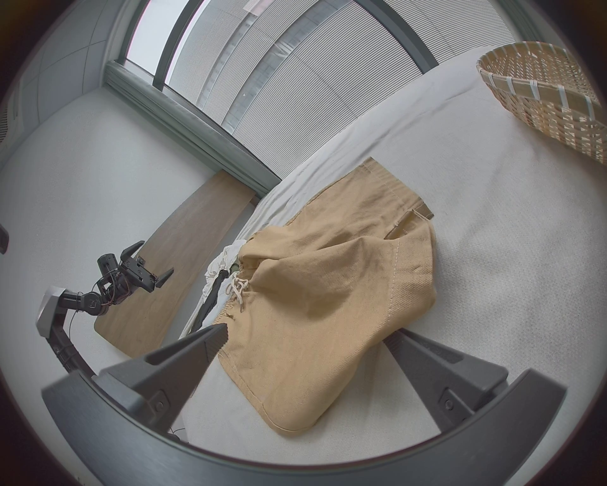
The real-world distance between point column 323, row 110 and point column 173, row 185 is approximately 1.26 m.
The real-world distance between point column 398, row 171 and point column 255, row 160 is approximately 1.27 m.
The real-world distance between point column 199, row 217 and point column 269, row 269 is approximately 1.09 m.
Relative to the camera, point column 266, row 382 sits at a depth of 0.17 m.
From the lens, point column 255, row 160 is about 1.23 m away.
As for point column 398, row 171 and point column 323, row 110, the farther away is point column 323, row 110.
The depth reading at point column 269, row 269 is 0.23 m.
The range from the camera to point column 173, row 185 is 1.01 m.
